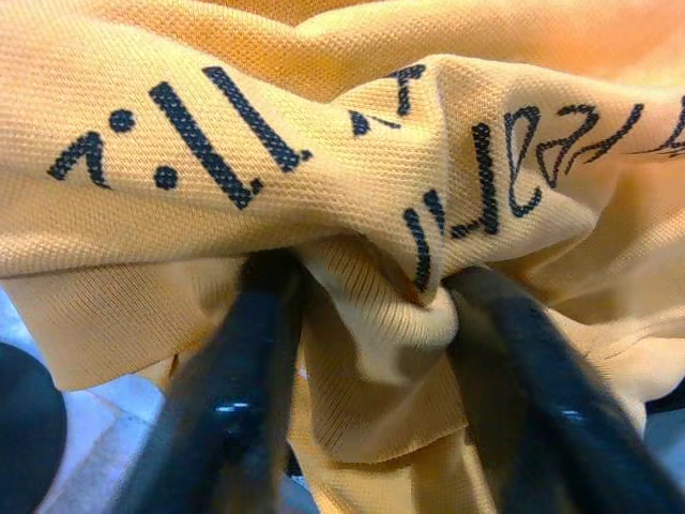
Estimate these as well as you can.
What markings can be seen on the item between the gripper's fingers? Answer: Black, letter-like printed marks
distance camera the surface at (334, 226)
(in inches) Round it. Number only. Answer: 3
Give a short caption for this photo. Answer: Gripper pinching a printed yellow-orange cloth
What's the depth of the yellow fabric at (364, 321) in this frame in inches? Round it. Number only. Answer: 3
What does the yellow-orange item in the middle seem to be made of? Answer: It seems to be made of a soft knitted fabric.
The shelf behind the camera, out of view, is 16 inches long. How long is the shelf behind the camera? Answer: 16 inches
how far away is the surface at (643, 123) from the surface at (421, 16)
(in inches) Round it. Number only. Answer: 2
